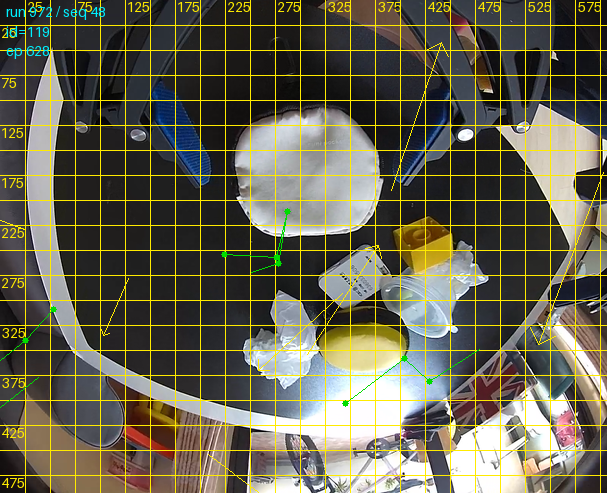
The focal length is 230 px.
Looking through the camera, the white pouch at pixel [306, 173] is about 12.1 cm away.
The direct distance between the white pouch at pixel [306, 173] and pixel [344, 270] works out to 7.3 cm.
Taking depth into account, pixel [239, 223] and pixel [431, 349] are 25.1 cm apart.
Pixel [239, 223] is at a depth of 15.0 cm.
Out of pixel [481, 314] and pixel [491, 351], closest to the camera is pixel [481, 314].
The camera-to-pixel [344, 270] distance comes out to 16.1 cm.
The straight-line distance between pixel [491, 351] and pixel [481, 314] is 14.0 cm.
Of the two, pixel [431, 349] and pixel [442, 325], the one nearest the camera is pixel [442, 325].
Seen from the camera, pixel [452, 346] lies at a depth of 23.2 cm.
